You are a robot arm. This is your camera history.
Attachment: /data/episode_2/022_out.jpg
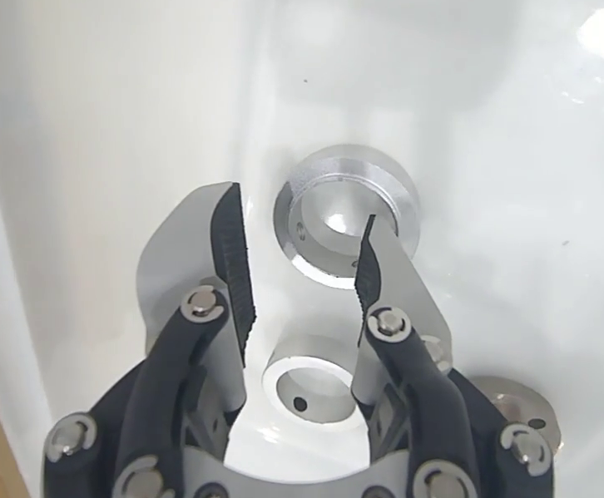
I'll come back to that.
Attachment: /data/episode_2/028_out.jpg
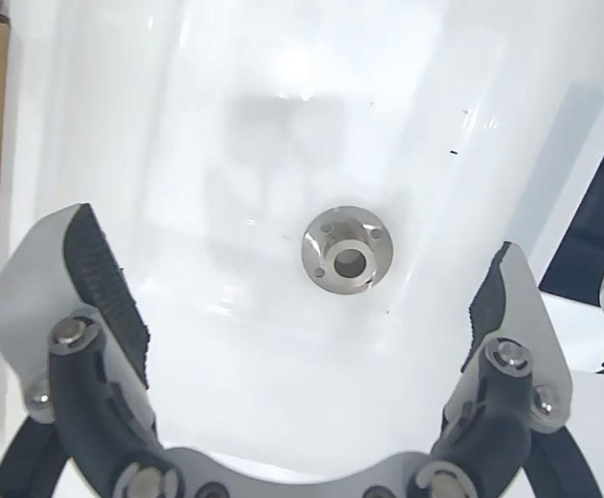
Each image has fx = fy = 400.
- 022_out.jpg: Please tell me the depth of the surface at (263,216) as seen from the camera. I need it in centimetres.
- roughly 15.7 cm
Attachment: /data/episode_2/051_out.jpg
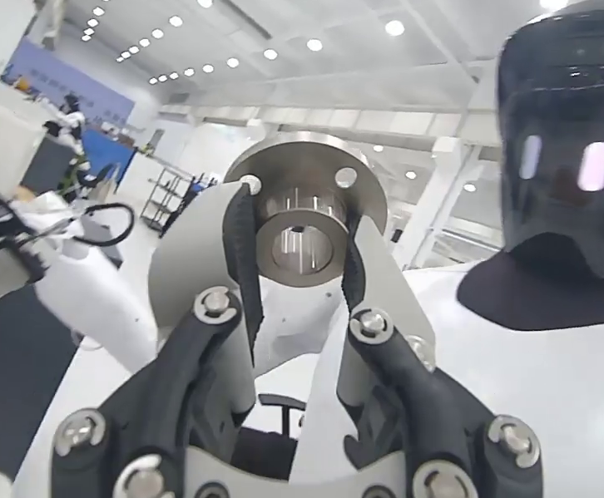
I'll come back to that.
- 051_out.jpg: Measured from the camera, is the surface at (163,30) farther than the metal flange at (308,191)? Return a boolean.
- true
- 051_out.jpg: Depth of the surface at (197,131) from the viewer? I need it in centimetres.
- roughly 783.9 cm
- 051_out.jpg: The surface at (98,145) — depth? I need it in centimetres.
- roughly 582.5 cm
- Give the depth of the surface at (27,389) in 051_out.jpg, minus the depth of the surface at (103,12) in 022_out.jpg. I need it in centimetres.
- 101.6 cm
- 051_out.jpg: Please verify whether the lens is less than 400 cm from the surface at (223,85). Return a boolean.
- false
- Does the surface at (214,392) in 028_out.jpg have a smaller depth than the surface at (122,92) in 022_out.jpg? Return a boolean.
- false
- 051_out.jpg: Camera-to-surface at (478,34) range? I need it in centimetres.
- roughly 493.7 cm
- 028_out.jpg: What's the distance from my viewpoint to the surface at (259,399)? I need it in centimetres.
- roughly 29.6 cm
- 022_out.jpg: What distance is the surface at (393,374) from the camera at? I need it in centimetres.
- roughly 8.0 cm
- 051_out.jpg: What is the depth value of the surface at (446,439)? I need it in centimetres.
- roughly 7.0 cm
